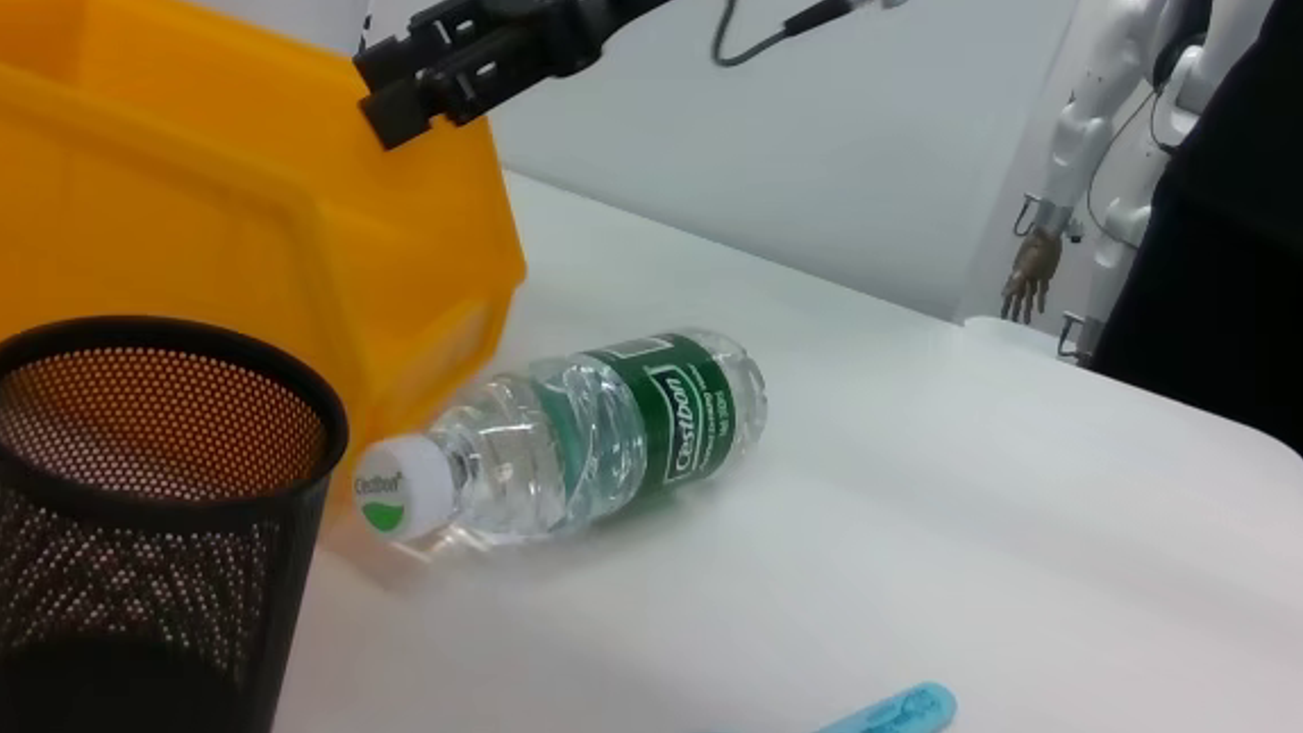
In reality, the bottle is 0.057 m wide.
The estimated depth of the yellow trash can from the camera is 0.440 m.
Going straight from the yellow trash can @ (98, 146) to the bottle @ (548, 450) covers 0.175 m.
